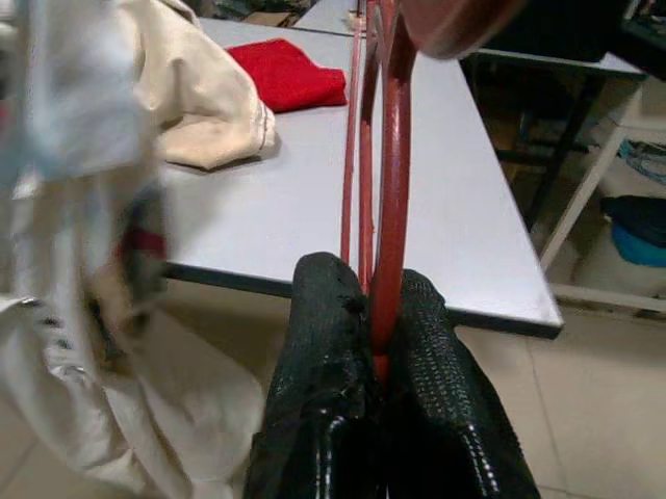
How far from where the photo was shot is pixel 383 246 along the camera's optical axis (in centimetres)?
6.8

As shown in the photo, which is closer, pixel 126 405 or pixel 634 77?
pixel 126 405

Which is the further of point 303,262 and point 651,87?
point 651,87

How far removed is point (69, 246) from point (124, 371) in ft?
0.374

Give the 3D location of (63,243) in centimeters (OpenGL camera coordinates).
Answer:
(-15.0, 0.0, -23.0)

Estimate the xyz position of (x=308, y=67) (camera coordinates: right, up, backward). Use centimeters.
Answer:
(-3.4, 24.3, -56.9)

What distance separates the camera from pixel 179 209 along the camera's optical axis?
323 millimetres

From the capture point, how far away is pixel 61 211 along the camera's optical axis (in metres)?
0.222

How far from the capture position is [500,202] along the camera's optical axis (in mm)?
381

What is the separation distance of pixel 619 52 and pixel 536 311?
919mm

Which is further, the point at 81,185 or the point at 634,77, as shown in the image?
the point at 634,77

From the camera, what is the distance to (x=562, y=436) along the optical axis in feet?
3.203

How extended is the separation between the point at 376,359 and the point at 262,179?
1.036 ft

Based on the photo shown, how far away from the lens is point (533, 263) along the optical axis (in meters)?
0.318

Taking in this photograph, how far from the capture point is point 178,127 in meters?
0.388

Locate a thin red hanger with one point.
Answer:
(387, 156)

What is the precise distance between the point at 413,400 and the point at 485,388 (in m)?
0.011

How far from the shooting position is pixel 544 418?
39.74 inches
